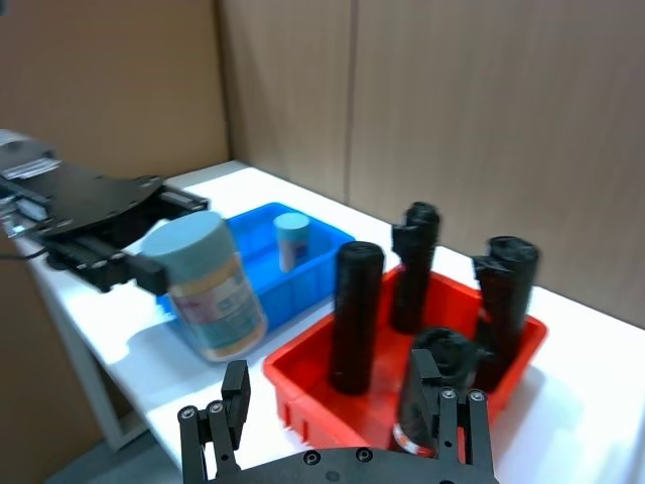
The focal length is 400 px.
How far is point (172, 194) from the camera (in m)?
0.273
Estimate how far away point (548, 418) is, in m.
0.395
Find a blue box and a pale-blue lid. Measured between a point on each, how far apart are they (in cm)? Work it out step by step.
Blue box: at (285, 292), depth ≈ 48.0 cm
Pale-blue lid: at (194, 244), depth ≈ 20.6 cm
Gap across the image ≈ 6.4 cm
Depth gap = 48.0 - 20.6 = 27.4 cm
Distance = √(gap across the image² + depth gap²) = √(6.4² + 27.4²) = 28.1 cm
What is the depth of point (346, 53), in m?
0.668
